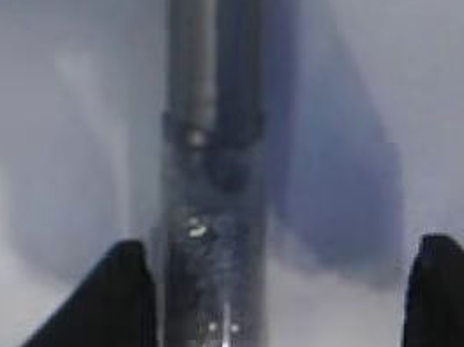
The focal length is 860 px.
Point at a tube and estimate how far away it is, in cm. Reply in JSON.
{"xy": [214, 134], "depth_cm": 11.1}
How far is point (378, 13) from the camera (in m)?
0.119
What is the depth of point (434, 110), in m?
0.122
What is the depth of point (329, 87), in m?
0.121
